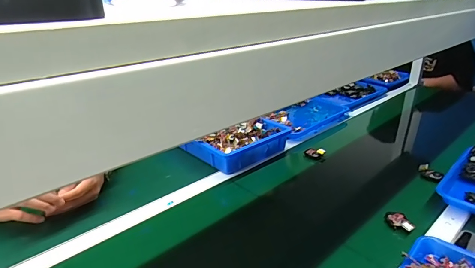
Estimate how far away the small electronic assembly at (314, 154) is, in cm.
91.6
